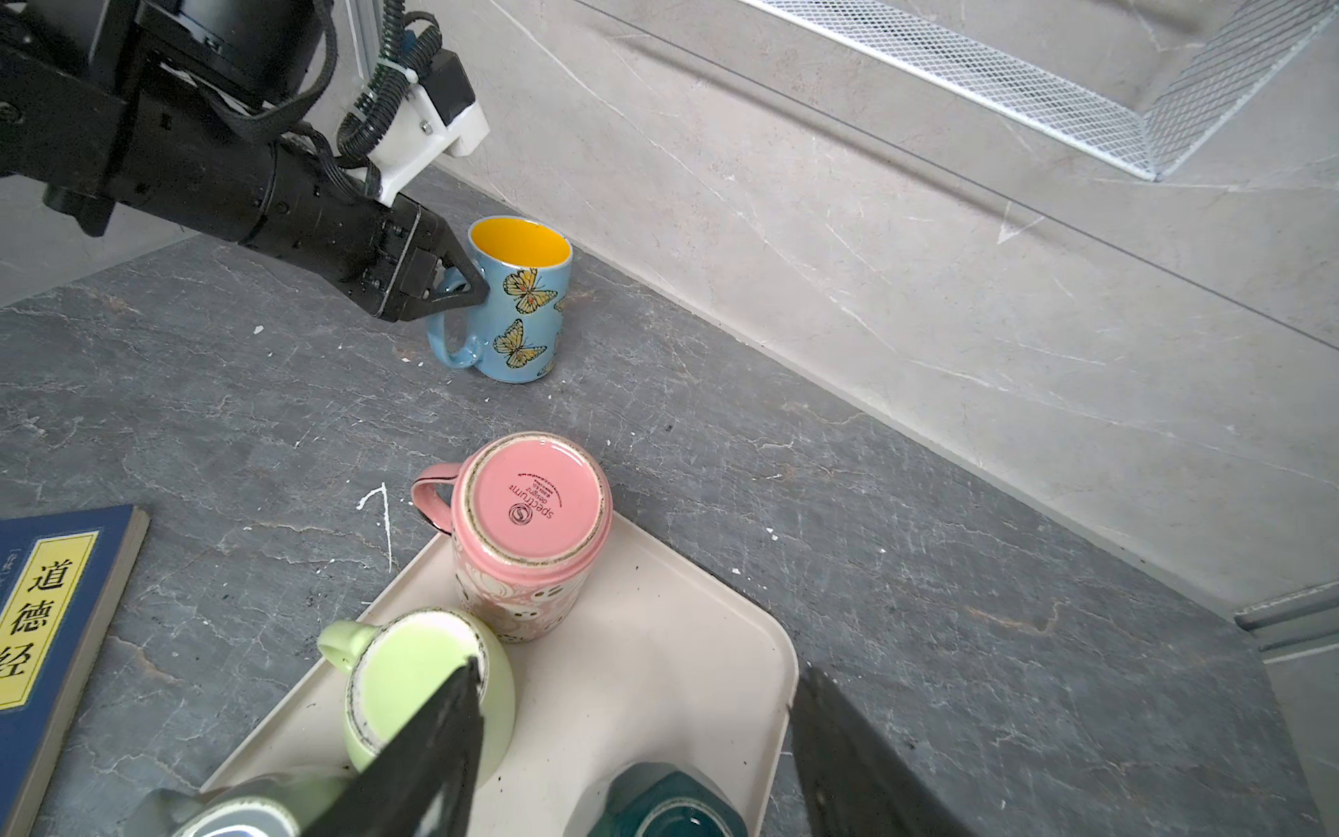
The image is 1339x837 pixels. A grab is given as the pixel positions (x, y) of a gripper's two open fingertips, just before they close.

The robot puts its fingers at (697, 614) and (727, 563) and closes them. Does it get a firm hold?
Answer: Yes

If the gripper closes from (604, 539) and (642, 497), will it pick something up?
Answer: No

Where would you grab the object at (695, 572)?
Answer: [[690, 610], [720, 557]]

